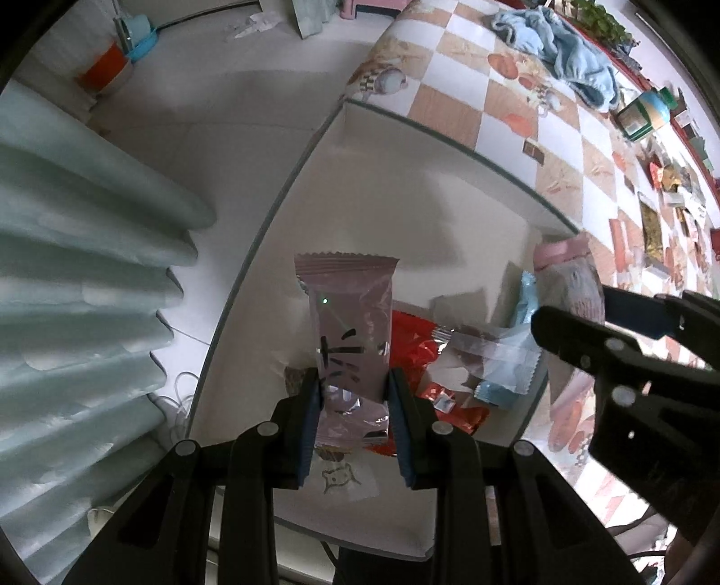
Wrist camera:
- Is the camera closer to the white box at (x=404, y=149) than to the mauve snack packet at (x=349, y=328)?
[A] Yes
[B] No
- [B] No
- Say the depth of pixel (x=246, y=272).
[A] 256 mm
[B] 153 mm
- [B] 153 mm
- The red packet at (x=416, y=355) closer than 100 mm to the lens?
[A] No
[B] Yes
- [A] No
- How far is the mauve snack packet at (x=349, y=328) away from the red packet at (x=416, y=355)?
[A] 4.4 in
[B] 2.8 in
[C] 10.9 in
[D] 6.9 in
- [B] 2.8 in
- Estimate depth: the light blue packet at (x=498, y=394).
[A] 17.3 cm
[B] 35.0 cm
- [A] 17.3 cm
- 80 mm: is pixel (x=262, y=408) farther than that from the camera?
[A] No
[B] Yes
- [B] Yes
